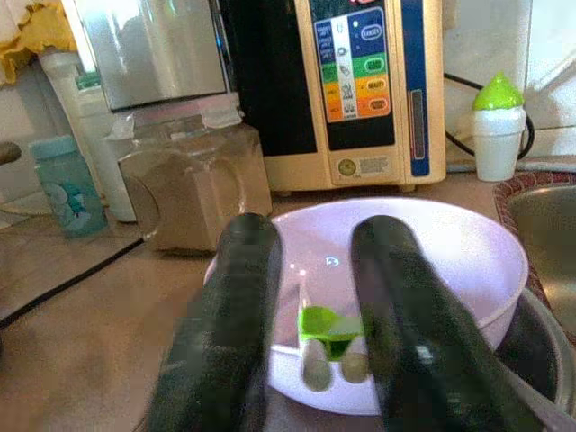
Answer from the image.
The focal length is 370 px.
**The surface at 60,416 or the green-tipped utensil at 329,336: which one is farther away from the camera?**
the surface at 60,416

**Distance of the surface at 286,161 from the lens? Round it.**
about 42 cm

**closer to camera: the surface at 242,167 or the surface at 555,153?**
the surface at 242,167

